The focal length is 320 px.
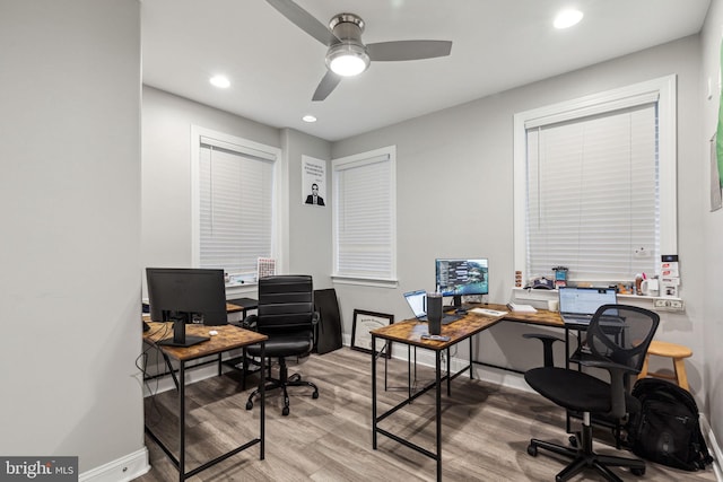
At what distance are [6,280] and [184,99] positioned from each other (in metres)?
2.50

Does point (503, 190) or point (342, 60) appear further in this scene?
point (503, 190)

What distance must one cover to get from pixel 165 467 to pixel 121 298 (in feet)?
3.74

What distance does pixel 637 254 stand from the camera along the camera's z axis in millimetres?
2643

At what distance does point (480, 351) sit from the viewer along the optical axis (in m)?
3.41

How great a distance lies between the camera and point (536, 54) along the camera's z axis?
2.65 meters

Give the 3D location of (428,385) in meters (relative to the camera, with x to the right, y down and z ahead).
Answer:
(0.69, 1.48, 3.23)

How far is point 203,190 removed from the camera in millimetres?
3592

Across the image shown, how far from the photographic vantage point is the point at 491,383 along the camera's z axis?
332 cm

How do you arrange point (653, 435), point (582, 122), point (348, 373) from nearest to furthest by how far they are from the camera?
point (653, 435), point (582, 122), point (348, 373)

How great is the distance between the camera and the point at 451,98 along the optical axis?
11.4 ft

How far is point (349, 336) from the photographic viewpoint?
15.1ft

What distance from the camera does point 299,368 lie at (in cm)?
375

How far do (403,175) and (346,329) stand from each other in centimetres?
234

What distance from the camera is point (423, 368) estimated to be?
3.75 meters

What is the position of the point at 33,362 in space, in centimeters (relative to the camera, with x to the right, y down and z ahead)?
(-171, 64, 165)

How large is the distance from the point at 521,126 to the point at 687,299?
78.1 inches

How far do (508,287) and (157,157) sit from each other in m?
3.81

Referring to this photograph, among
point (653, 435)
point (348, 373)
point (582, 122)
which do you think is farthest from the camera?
point (348, 373)

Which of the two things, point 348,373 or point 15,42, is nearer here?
point 15,42

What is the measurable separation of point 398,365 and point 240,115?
3.62 meters

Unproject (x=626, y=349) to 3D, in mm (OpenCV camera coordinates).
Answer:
(1509, 618, 1804)
